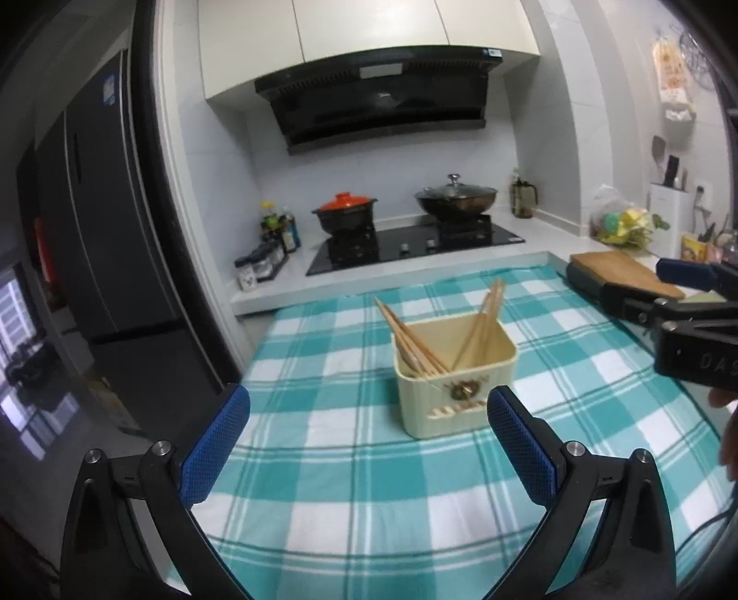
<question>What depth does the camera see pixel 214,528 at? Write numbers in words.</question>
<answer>twenty-six centimetres</answer>
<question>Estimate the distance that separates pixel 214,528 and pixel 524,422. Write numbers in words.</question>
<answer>forty-two centimetres</answer>
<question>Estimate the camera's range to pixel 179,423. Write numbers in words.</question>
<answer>one hundred seven centimetres</answer>
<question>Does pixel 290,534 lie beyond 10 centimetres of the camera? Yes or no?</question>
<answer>yes</answer>
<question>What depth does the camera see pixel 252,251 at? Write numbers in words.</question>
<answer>one hundred five centimetres</answer>
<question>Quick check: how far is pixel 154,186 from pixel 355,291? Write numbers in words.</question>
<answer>sixty-eight centimetres</answer>
